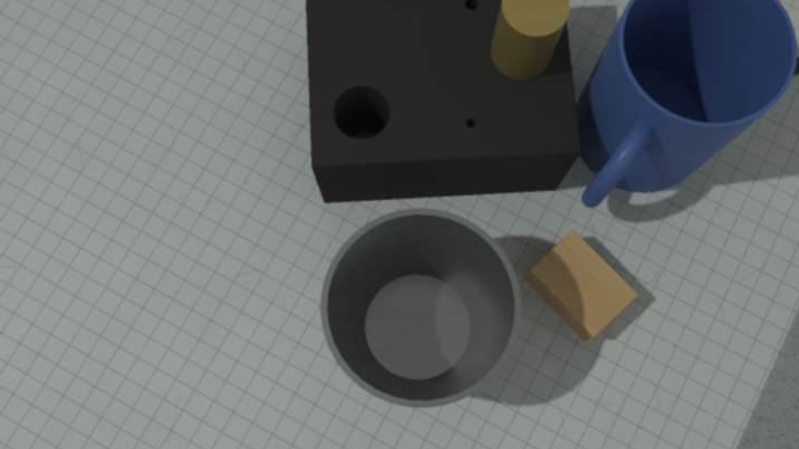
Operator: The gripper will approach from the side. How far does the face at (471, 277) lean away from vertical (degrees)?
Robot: roughly 10°
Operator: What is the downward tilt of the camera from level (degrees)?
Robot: roughly 76°
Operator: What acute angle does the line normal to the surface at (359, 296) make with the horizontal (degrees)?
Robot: roughly 10°
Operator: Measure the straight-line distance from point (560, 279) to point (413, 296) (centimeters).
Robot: roughly 7.8 centimeters
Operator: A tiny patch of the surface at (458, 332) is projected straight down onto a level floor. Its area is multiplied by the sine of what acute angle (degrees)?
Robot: roughly 90°
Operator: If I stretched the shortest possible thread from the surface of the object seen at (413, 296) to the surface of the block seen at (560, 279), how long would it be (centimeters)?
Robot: roughly 2.8 centimeters
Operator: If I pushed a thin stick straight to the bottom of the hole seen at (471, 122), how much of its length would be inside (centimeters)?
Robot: roughly 0.9 centimeters
